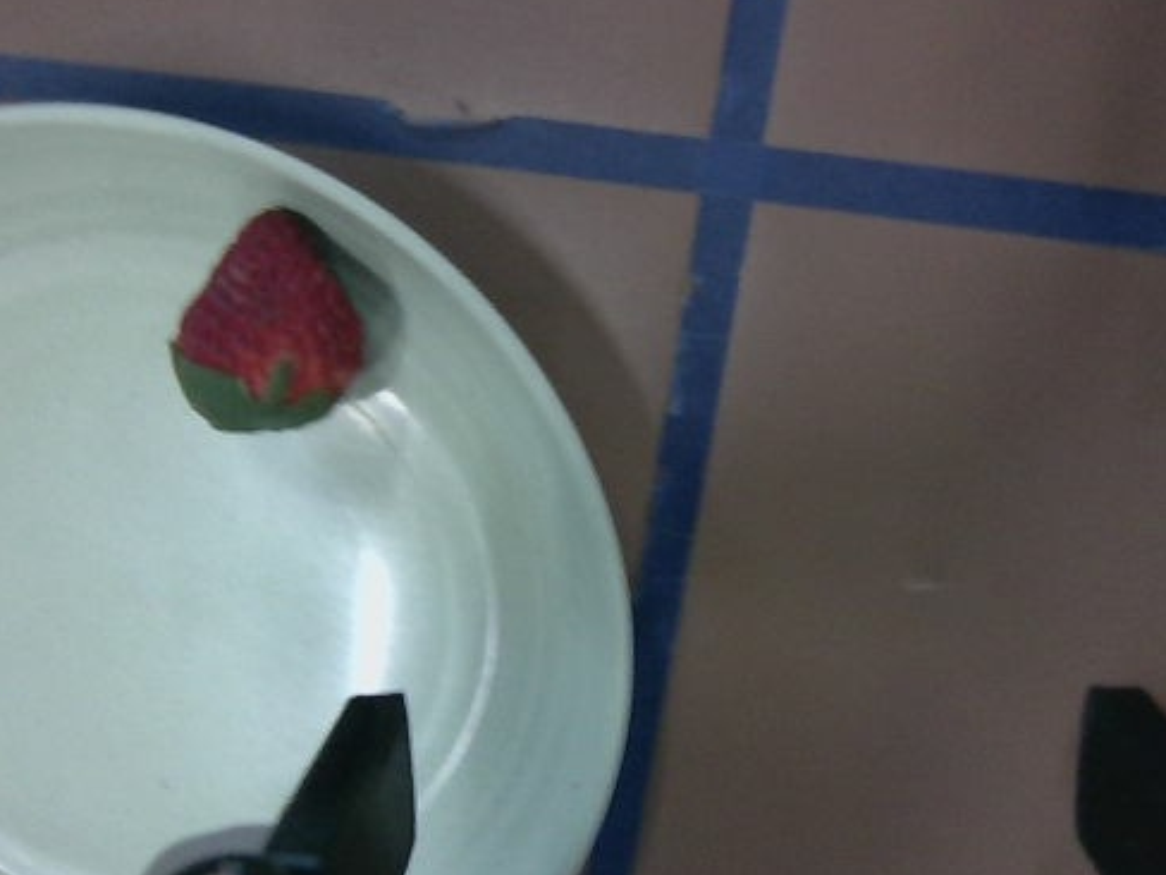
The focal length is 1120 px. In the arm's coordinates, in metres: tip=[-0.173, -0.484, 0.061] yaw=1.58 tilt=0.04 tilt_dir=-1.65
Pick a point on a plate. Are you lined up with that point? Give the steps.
Plate: at (142, 601)
Going straight down, the gripper lands at: (740, 600)
Offset right in the picture ≈ -0.117 m
Offset up in the picture ≈ 0.001 m
Picture right, in the arm's axes = (cos(yaw), sin(yaw)) = (cos(1.58), sin(1.58)) = (-0.009, 1.000)
Picture up, in the arm's axes = (-sin(yaw), cos(yaw)) = (-1.000, -0.009)
Move = offset right × picture right + offset up × picture up = -0.117 × (-0.009, 1.000) + 0.001 × (-1.000, -0.009) = (0.000, -0.117) m
Target = tip + move = (-0.173, -0.484) + (0.000, -0.117) = (-0.173, -0.601) m
Length of the move = √(0.000² + (-0.117)²) = 0.117 m
Lined up (within 0.02 m)? 0.117 ≥ 0.02, so no
